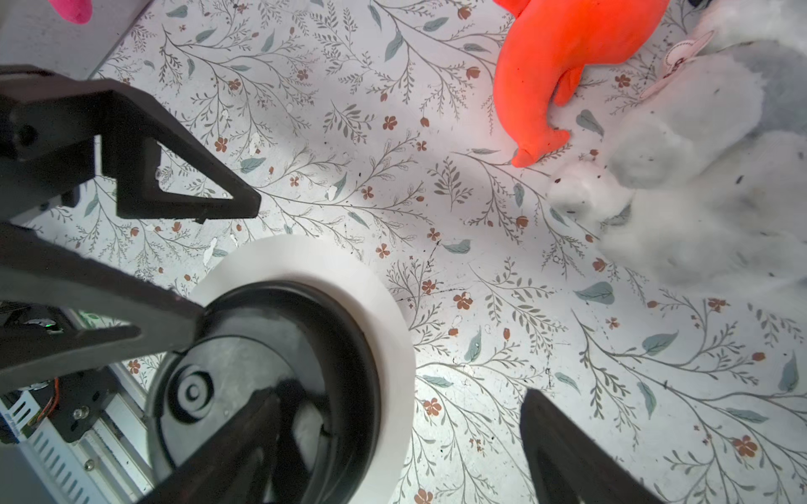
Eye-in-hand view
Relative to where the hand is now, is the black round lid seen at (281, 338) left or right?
left
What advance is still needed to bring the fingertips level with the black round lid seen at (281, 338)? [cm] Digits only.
1.1
